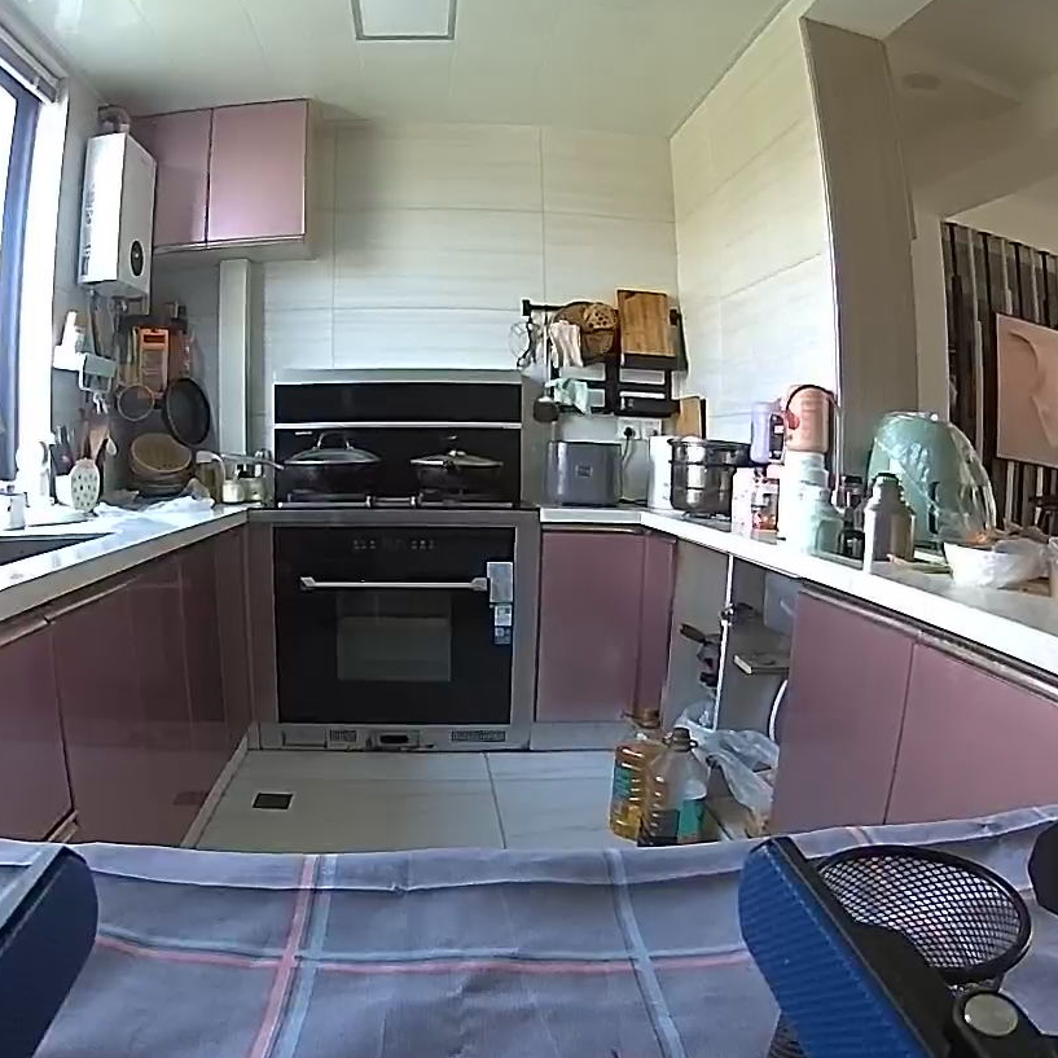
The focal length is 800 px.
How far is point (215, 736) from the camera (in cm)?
212.2
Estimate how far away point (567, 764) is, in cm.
248.1
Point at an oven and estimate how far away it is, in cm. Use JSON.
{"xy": [395, 636], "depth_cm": 252.3}
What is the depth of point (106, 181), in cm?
216.7
